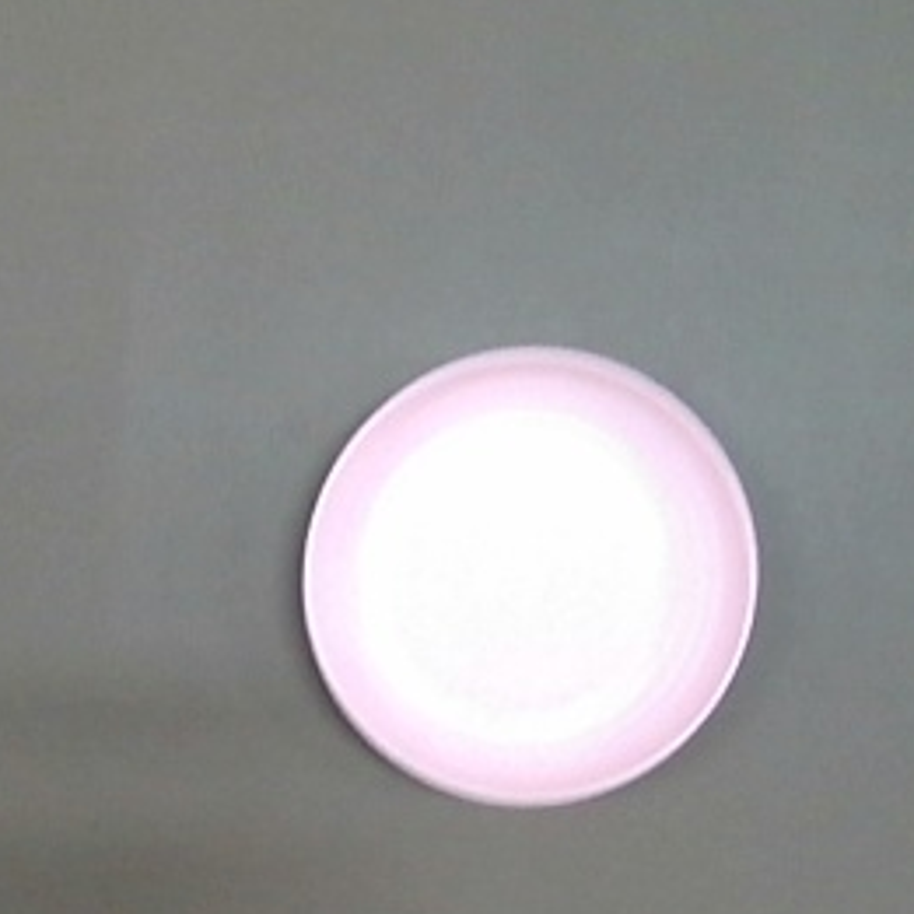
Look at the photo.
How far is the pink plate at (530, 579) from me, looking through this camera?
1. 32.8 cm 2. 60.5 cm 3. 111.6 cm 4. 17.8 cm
2
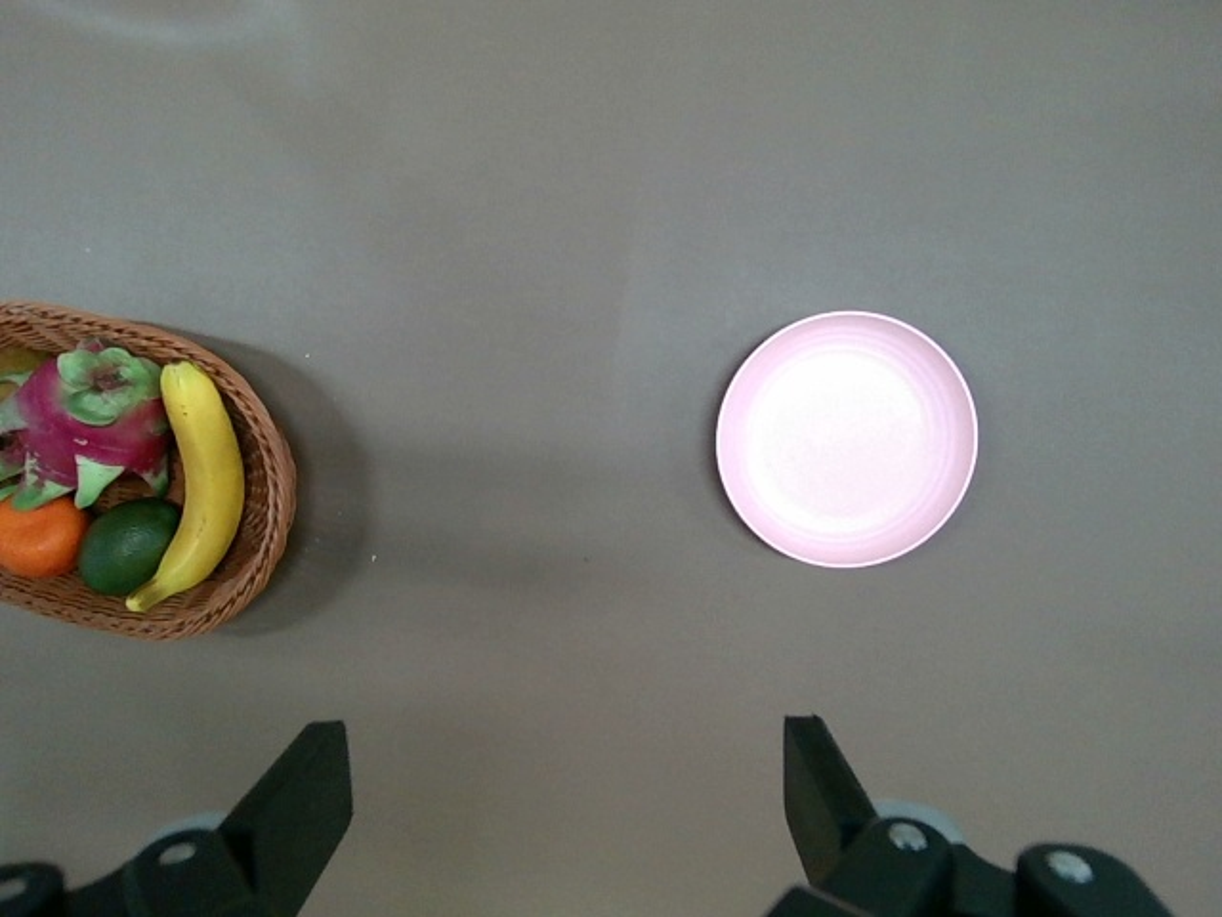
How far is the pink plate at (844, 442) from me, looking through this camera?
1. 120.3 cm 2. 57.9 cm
2
